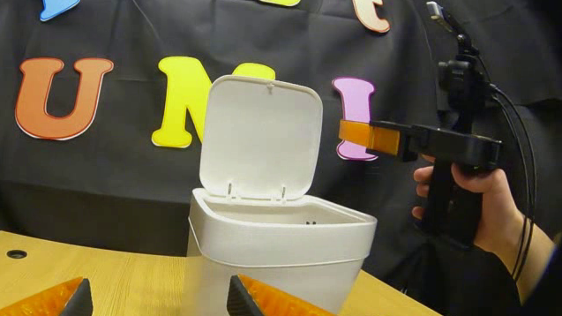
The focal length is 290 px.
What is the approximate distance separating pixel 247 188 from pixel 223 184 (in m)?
0.037

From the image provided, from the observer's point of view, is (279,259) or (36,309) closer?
(36,309)

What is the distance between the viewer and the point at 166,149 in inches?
27.13

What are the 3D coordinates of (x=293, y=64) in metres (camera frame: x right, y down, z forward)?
(0.057, -0.320, 0.841)

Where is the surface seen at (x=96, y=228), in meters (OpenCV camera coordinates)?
(-0.466, 0.216, 0.598)

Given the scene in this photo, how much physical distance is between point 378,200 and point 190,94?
2.314ft

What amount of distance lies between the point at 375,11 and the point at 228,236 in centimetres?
112.3

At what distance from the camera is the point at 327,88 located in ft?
2.831

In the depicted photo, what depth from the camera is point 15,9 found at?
1.622 ft

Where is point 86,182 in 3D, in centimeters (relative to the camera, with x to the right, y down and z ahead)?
(-49.3, 7.3, 59.4)

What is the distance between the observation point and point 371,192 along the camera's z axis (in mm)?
916

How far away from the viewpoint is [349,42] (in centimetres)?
92.7

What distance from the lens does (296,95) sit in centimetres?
42.8

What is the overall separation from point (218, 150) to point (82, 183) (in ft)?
1.536

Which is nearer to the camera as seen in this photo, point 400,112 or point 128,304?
point 128,304

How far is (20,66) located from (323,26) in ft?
3.263

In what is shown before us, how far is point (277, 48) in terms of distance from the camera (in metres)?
0.836

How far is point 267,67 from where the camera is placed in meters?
0.809

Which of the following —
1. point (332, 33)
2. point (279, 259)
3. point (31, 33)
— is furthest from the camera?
point (332, 33)

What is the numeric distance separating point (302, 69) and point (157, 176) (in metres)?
0.565

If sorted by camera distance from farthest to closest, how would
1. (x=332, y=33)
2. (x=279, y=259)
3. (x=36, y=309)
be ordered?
(x=332, y=33), (x=279, y=259), (x=36, y=309)

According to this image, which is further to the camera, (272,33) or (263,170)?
(272,33)

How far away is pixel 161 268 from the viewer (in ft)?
1.861
